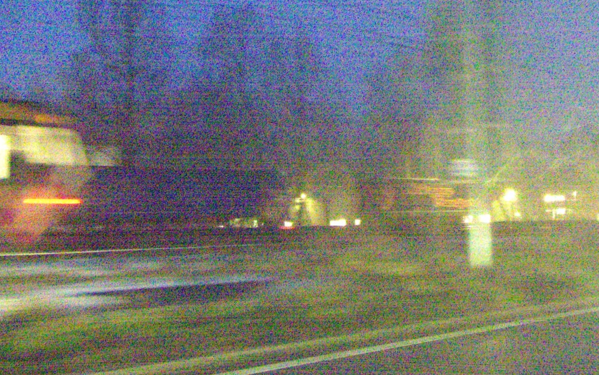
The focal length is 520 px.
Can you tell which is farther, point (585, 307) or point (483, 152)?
point (483, 152)

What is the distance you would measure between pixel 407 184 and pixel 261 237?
104 feet

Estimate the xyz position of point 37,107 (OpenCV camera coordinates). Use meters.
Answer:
(-6.59, -1.94, 12.59)

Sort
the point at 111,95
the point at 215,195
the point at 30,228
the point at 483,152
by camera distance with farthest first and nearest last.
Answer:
the point at 111,95, the point at 215,195, the point at 30,228, the point at 483,152

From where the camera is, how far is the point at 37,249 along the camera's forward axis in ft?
28.3

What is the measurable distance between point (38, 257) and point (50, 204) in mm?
5443

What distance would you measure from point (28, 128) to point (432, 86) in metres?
9.66

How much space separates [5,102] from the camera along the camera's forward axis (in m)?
12.2

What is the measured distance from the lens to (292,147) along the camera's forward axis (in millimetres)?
46890

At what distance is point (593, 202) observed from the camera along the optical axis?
19.9 meters

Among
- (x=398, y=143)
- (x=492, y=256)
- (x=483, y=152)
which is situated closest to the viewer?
(x=483, y=152)

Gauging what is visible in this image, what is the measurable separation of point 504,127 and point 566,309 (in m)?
3.46

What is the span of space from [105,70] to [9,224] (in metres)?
28.3

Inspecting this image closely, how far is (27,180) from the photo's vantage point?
1237cm

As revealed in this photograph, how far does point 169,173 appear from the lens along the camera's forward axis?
30.1 meters

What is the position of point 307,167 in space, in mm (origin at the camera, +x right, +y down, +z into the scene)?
(680, -1674, 46869)

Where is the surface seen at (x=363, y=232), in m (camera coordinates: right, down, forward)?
(1.42, 0.96, 11.70)

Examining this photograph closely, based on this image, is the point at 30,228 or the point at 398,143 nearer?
the point at 30,228

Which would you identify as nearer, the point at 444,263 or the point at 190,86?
the point at 444,263

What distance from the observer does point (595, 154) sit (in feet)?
65.0

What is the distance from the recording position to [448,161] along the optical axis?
415 inches

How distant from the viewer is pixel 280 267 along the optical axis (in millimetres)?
9039

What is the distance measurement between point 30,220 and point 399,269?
9.21 meters
